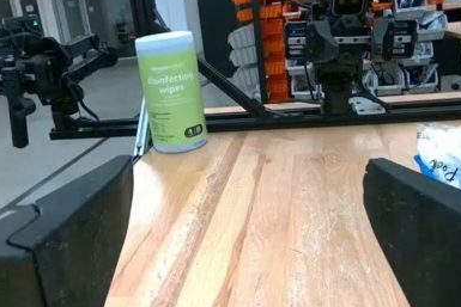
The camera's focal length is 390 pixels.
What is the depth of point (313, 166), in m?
0.578
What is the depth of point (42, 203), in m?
0.075
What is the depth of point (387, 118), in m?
0.708
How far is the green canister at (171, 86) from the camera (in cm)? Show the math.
Physical size: about 21.1 cm
Opposite edges: (163, 34), (181, 151)
Size in the image = sqrt((181 - 163)^2 + (151 - 34)^2) = 118 px
Depth = focal length * physical size / size in the image = 390 * 21.1 / 118 = 69.7 cm
